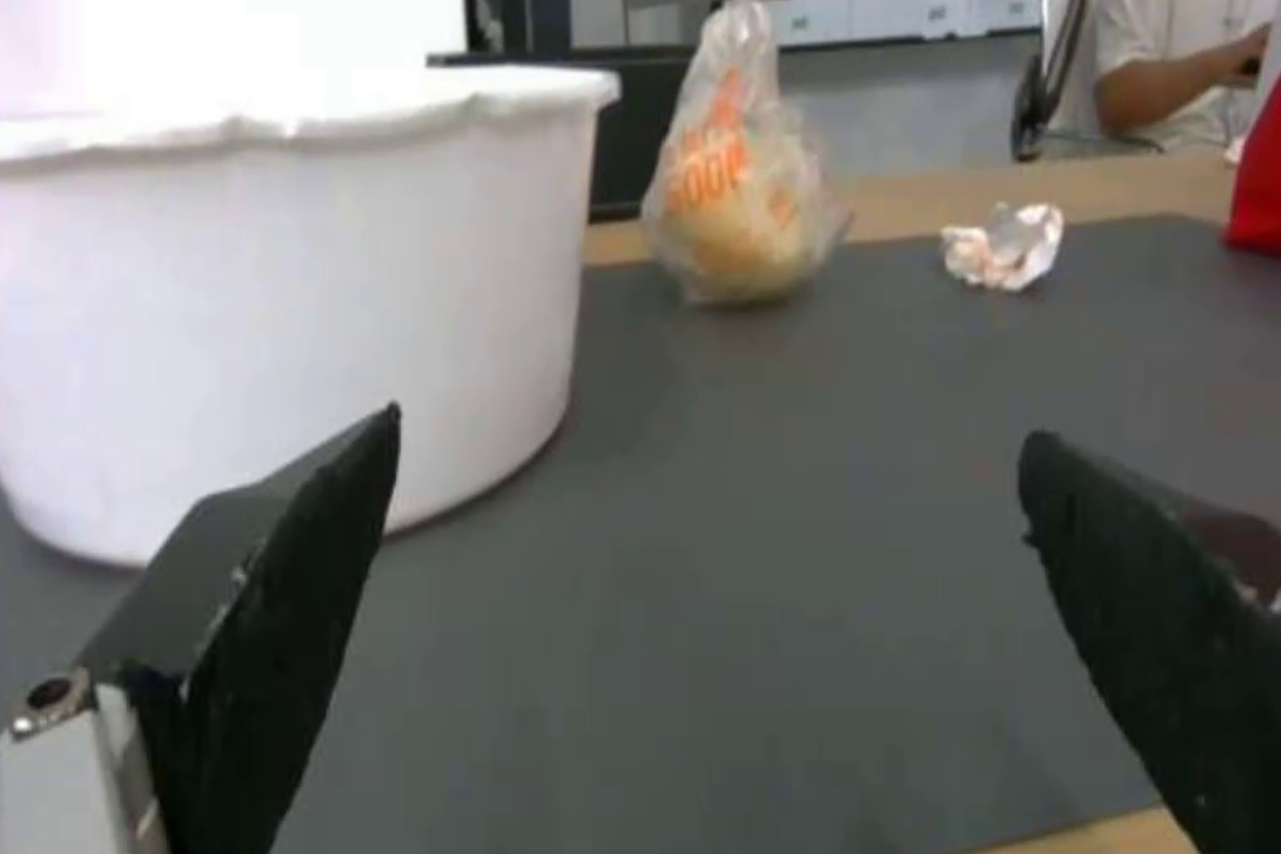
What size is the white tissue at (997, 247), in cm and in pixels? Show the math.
Real size ~ 5.8 cm
Edge pixels: (944, 250), (1059, 245)
Size in the image = sqrt((1059 - 944)**2 + (250 - 245)**2) = 115 px
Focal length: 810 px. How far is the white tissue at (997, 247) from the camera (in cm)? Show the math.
Depth = focal length * real size / size in the image = 810 * 5.8 / 115 = 40.9 cm
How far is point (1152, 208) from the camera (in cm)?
58.4
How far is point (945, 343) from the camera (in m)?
0.36
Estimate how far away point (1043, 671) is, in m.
0.18
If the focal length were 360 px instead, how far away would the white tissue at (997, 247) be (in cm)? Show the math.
Depth = focal length * real size / size in the image = 360 * 5.8 / 115 = 18.2 cm
